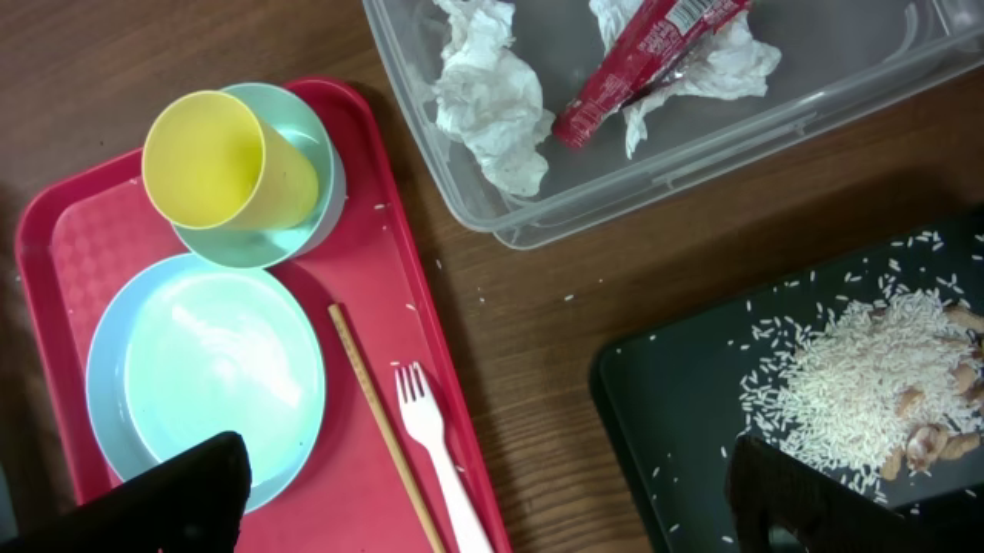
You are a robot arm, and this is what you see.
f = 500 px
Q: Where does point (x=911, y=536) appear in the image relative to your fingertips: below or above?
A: below
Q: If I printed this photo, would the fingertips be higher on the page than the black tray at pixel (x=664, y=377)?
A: no
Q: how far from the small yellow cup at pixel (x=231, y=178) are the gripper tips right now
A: approximately 288 mm
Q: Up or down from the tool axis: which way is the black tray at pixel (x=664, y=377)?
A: down
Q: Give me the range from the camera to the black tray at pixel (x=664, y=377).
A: approximately 312 mm
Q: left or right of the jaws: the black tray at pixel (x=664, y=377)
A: right
